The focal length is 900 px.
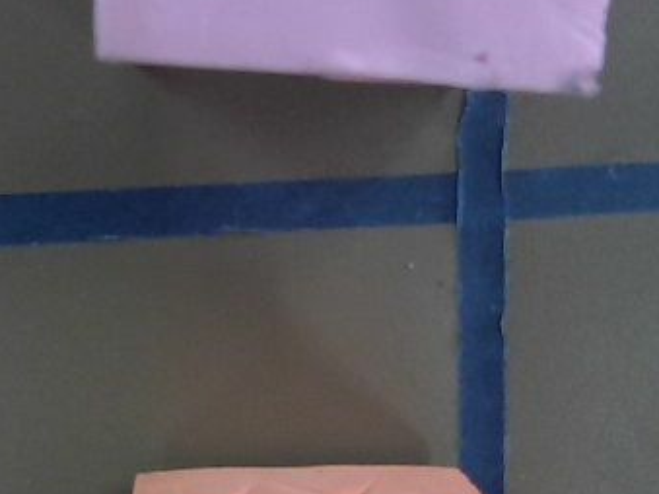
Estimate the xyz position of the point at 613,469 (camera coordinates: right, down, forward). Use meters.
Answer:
(0.058, 0.046, 0.194)

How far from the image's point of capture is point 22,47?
158 millimetres

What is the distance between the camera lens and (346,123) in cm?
17.0

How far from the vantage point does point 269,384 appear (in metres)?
0.178

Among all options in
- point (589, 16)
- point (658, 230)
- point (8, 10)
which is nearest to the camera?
point (589, 16)

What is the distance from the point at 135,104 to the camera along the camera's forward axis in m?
0.163

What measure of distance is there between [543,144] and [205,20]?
91 mm

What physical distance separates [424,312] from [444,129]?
3.6cm

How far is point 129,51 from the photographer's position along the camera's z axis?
4.17 inches

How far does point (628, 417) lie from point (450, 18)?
113 mm

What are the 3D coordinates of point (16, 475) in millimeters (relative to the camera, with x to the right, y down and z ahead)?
(-61, 44, 173)

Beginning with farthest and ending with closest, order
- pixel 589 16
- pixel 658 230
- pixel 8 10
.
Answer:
pixel 658 230 > pixel 8 10 > pixel 589 16

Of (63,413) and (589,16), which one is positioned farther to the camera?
(63,413)

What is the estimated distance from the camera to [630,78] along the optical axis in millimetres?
178

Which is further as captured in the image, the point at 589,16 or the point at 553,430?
the point at 553,430

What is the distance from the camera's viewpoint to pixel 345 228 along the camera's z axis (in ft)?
0.572

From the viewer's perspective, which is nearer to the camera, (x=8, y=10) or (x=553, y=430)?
(x=8, y=10)

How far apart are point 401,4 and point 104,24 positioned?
36 mm

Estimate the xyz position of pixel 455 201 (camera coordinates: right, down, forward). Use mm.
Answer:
(24, -9, 177)

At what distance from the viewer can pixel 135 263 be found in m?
0.169

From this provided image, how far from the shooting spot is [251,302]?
0.174m

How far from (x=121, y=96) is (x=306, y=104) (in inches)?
1.35

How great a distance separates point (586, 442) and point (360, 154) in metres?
0.076
